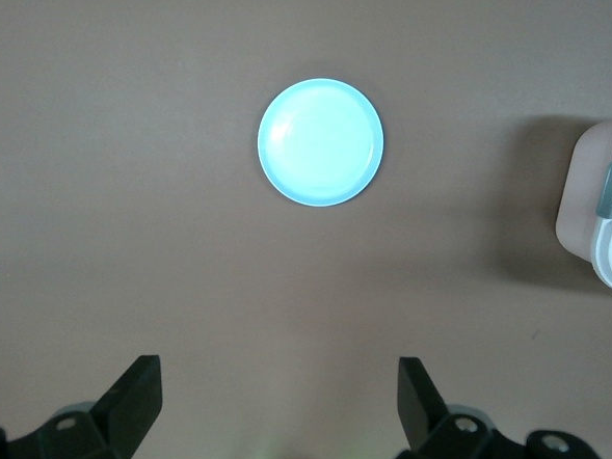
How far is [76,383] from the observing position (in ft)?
2.324

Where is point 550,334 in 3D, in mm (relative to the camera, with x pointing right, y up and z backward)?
(392, -170, -644)

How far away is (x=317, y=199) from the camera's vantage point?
61.3 cm

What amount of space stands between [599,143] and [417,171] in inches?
9.09

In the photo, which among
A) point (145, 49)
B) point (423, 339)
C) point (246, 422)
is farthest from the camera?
point (246, 422)

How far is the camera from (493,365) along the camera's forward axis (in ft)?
2.160

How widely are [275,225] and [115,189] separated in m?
0.264

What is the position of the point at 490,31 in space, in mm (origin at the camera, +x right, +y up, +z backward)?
(264, 283, -570)

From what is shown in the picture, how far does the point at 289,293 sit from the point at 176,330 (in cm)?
20.5

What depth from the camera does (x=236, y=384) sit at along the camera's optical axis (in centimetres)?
69.0

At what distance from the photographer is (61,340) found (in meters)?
0.694

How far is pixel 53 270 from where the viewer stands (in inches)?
26.48

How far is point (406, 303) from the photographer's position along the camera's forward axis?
2.127 feet

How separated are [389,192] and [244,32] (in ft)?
1.053

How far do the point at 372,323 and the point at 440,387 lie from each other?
161mm

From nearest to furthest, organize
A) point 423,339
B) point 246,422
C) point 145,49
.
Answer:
point 145,49 → point 423,339 → point 246,422

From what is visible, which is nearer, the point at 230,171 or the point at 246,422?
the point at 230,171

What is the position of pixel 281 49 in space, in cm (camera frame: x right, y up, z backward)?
(-3.7, 26.6, -59.1)

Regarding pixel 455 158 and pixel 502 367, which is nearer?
pixel 455 158

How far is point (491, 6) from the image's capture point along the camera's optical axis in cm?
56.4

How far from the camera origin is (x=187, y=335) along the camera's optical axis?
26.75 inches

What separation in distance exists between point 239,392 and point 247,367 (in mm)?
50

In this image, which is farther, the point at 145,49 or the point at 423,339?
the point at 423,339
